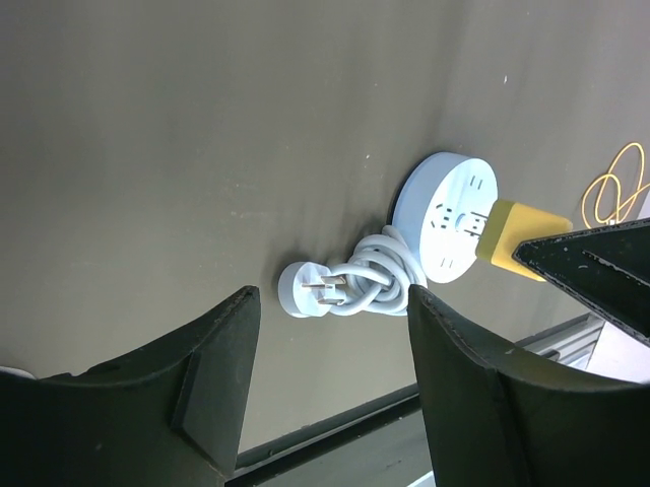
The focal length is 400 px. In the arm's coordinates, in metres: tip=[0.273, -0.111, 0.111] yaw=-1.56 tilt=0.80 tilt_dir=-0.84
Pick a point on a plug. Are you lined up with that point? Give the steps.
Plug: pixel (308, 293)
Spot straight below the gripper: (227, 227)
Gap right in the picture ≈ 0.039 m
Gap up in the picture ≈ -0.047 m
Picture right, in the arm's axes = (cos(yaw), sin(yaw)) = (cos(-1.56), sin(-1.56)) = (0.011, -1.000)
Picture up, in the arm's axes = (-sin(yaw), cos(yaw)) = (1.000, 0.011)
Move = gap right × picture right + gap up × picture up = 0.039 × (0.011, -1.000) + (-0.047) × (1.000, 0.011) = (-0.047, -0.040) m
New position = tip + move = (0.273, -0.111) + (-0.047, -0.040) = (0.226, -0.151) m
Distance to move = √((-0.047)² + (-0.040)²) = 0.062 m
Lined up (within 0.02 m)? 0.062 ≥ 0.02, so no
